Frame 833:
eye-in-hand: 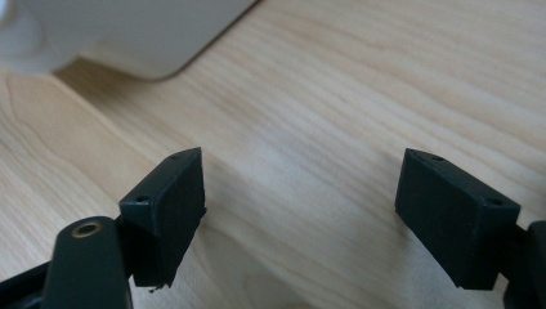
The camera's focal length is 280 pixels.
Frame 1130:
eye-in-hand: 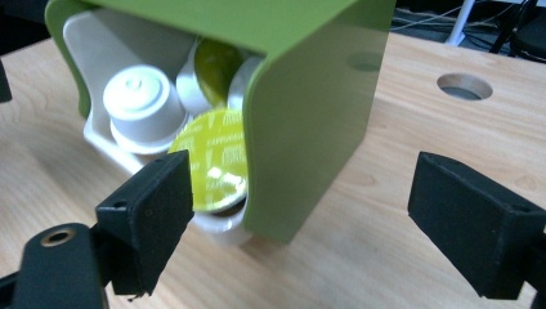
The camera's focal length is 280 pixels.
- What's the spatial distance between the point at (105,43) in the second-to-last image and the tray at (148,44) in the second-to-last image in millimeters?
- 19 mm
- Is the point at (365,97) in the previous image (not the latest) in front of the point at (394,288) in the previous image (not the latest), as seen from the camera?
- no
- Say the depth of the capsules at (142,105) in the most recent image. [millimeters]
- The depth is 151 mm.
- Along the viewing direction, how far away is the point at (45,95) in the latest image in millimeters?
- It's about 322 mm away.
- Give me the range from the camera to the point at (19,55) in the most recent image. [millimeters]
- The camera is 399 mm from the point at (19,55) in the most recent image.
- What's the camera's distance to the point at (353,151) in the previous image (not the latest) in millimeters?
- Roughly 117 mm from the viewpoint.
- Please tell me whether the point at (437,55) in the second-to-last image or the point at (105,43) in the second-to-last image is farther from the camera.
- Farther: the point at (437,55) in the second-to-last image
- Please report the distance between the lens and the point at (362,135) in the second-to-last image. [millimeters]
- Roughly 121 mm.
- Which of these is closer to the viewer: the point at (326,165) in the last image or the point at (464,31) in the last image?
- the point at (326,165) in the last image
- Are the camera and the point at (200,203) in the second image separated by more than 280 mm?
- no
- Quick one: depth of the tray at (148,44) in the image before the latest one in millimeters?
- 117 mm from the camera.
